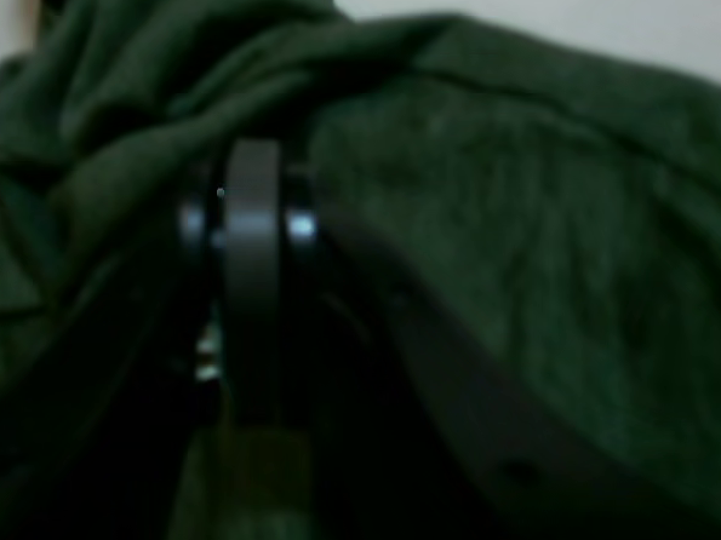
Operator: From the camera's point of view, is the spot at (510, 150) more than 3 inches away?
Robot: Yep.
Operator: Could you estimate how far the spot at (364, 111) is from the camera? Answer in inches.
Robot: About 6.2 inches.
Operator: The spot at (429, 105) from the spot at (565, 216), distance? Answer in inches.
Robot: About 1.5 inches.
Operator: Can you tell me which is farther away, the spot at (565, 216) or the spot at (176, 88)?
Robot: The spot at (176, 88).
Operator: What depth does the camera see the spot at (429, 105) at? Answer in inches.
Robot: About 5.9 inches.
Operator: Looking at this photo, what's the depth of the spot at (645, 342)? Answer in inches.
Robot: About 4.9 inches.
